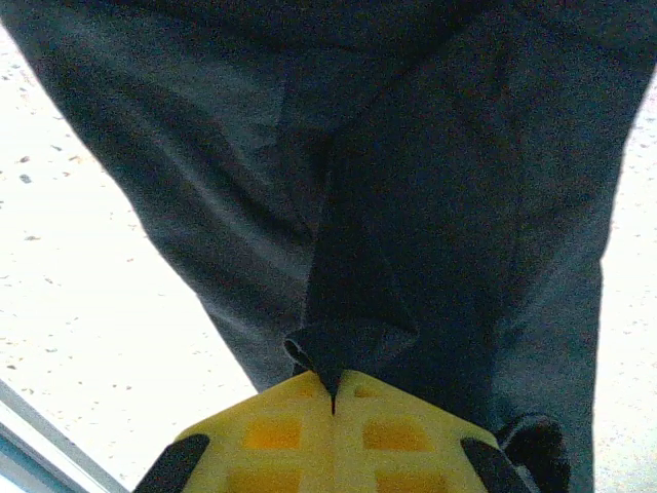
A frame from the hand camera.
Prompt: Is point 502,114 less than 40 cm away from where the picture was taken?
Response: Yes.

Prompt: Estimate how far from the lens point 515,83 is. Roughly is fine.
Response: It's roughly 17 cm from the lens.

Prompt: distance from camera to point 45,144? Roughly is fine.
Response: Depth: 14 cm.

Prompt: What's the z-distance of point 68,343 from the camera? Roughly is fine.
Response: The depth is 17 cm.

